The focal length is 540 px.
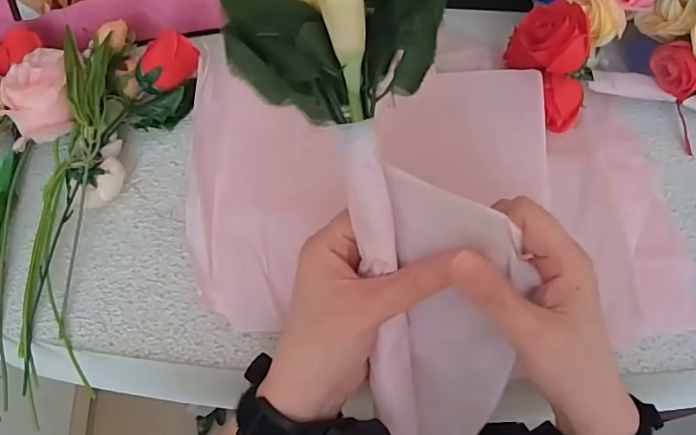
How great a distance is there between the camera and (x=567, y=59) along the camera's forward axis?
381mm

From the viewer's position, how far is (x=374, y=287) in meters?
0.28

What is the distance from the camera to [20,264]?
40.6 cm

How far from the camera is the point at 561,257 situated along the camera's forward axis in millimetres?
245

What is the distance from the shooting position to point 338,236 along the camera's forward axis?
0.30 m

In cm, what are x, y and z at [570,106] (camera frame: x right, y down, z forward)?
(18.4, -9.1, 40.6)

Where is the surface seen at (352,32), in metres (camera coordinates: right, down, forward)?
(0.002, -0.081, 0.224)

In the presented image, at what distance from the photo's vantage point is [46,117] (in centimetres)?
40.1

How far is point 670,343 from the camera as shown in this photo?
1.130 feet

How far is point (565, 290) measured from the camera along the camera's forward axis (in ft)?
0.81

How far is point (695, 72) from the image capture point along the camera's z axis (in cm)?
38.2

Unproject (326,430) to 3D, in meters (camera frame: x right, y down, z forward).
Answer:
(-0.013, 0.124, 0.295)
